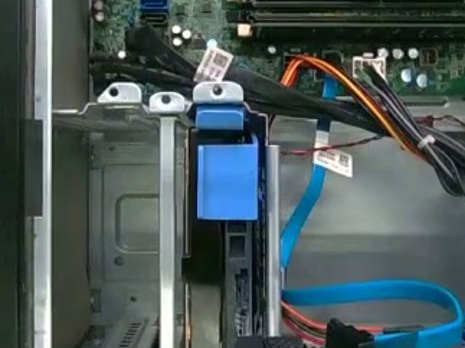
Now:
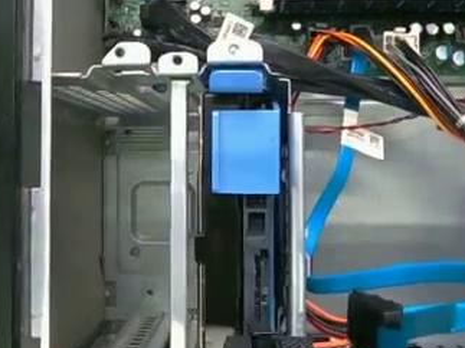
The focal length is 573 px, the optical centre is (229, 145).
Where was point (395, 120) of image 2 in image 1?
[362, 141]
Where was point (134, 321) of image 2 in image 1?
[119, 327]
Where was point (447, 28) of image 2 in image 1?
[411, 53]
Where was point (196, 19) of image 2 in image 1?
[177, 42]
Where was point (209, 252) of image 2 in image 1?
[193, 269]
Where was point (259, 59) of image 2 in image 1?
[240, 99]
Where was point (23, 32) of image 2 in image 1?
[26, 75]
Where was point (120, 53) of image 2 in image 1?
[113, 93]
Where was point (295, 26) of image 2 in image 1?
[271, 50]
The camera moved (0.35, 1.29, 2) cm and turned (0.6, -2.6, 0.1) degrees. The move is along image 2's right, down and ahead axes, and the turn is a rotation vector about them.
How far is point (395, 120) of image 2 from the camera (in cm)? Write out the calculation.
Same point in image 1: (362, 141)
Lens distortion: small
Without the rotation = (362, 141) rotated by (-0.6, 2.6, -0.1) degrees = (390, 147)
Shift in y = 147 - 120 = 27 px
Pixels from centre = 147 - 145 = 2 px
Depth = (focal length * move down - pixels from centre * move ahead) / shift = (573 * 1.29 - 2 * 2) / 27 = (739.17 - 4) / 27 = 735.17 / 27 = 27.2 cm
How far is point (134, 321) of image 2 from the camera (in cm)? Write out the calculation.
Same point in image 1: (119, 327)
Lens distortion: small
Without the rotation = (119, 327) rotated by (-0.6, 2.6, -0.1) degrees = (146, 332)
Shift in x = 146 - 134 = 12 px
Pixels from centre = 146 - 229 = -83 px
Depth = (focal length * move right - pixels from centre * move ahead) / shift = (573 * 0.35 - (-83) * 2) / 12 = (200.55 - (-166)) / 12 = 366.55 / 12 = 30.5 cm
